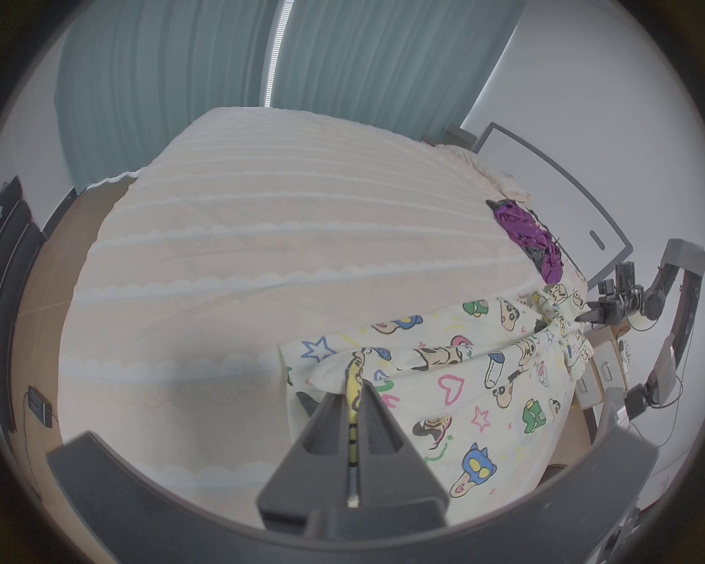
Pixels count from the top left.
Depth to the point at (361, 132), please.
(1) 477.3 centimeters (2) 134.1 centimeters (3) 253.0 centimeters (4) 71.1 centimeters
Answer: 4
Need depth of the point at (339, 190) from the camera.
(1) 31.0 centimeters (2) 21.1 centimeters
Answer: 1
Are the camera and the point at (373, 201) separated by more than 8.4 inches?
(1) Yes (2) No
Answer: 1
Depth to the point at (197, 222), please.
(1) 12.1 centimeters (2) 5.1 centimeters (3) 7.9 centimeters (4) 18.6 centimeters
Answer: 4
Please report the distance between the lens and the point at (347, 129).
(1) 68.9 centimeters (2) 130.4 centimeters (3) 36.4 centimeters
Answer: 1
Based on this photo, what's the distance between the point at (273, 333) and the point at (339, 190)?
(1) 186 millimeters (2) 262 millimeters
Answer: 2
